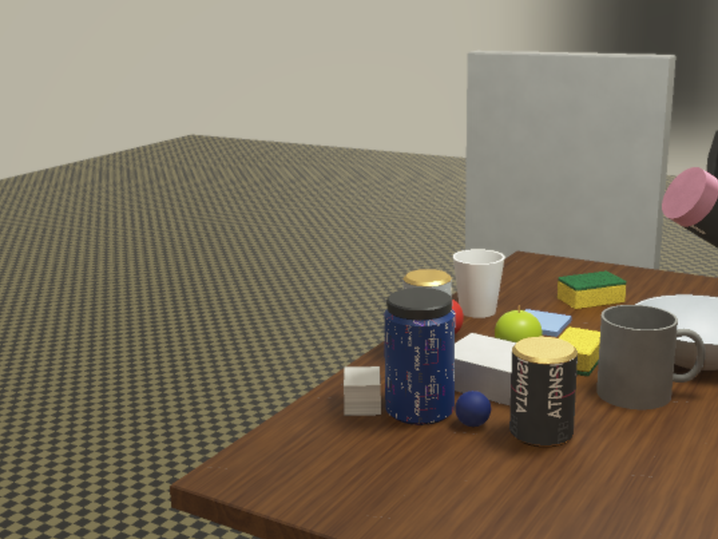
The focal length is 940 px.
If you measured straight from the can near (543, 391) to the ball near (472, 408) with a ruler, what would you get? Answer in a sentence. It's about 9.5 cm.
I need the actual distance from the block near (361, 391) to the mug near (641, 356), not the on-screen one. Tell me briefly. Roughly 34.2 cm.
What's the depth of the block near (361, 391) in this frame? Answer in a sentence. That's 115.9 cm.
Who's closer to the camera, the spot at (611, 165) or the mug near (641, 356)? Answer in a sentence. The mug near (641, 356) sits closer.
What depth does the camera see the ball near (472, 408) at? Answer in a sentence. I'd estimate 111.1 cm.
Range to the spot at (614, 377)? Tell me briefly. 117.1 cm from the camera.
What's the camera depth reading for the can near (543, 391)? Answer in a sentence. I'd say 105.6 cm.
